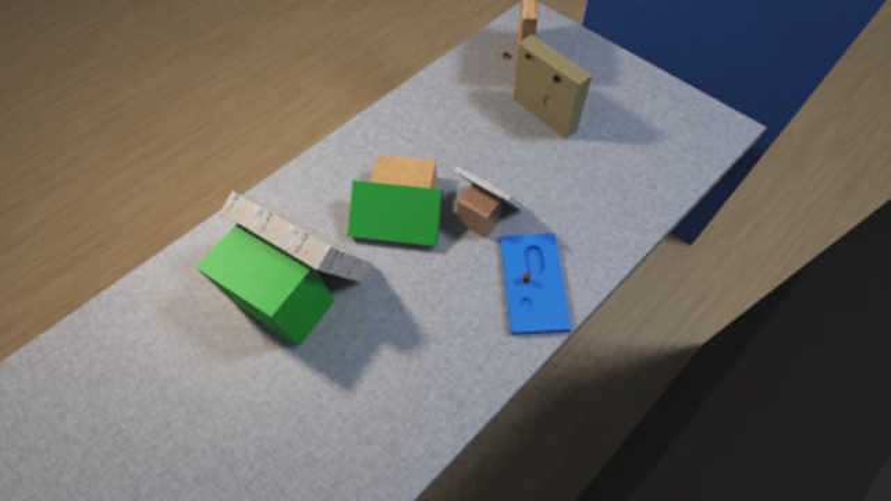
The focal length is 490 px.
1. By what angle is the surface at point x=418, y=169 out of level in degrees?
About 0°.
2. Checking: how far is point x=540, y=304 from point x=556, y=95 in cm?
About 35.3 centimetres.
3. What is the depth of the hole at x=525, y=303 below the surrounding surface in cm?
About 0.5 centimetres.
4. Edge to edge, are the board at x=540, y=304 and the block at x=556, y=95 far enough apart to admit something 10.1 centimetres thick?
Yes.
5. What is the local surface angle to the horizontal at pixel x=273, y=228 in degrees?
About 22°.
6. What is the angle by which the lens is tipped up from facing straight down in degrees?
About 29°.
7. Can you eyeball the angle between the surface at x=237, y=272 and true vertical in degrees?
About 90°.
